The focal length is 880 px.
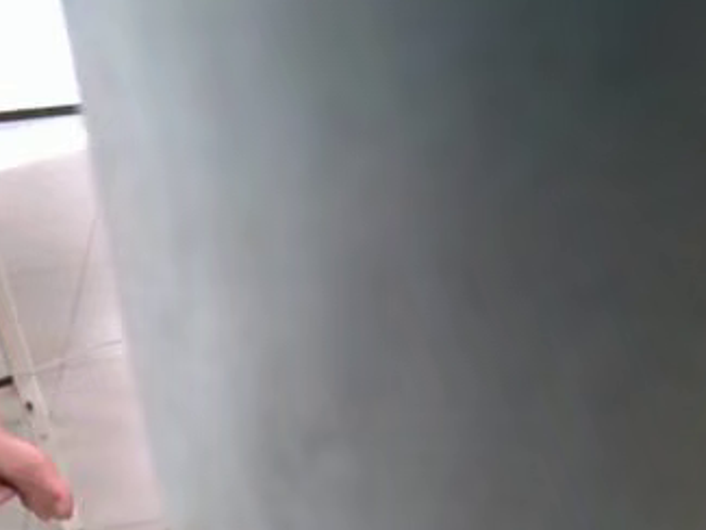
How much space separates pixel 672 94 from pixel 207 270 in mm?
29

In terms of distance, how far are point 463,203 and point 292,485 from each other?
22mm

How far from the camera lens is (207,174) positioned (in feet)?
0.17

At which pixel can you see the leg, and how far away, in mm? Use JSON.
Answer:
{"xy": [576, 383], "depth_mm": 49}

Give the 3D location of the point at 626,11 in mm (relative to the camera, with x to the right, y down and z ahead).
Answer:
(14, -13, 44)

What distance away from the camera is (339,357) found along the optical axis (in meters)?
0.05

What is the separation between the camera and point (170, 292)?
5.7 centimetres

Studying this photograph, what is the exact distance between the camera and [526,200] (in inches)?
1.87

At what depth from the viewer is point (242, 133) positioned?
0.168ft

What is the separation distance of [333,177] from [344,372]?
12mm

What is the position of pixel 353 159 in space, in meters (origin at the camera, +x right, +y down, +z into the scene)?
(0.000, -0.006, 0.050)

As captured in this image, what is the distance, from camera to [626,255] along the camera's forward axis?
0.05m

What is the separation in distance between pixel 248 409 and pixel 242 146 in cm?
1.7

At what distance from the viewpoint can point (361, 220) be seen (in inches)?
1.99

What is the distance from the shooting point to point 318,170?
50 millimetres
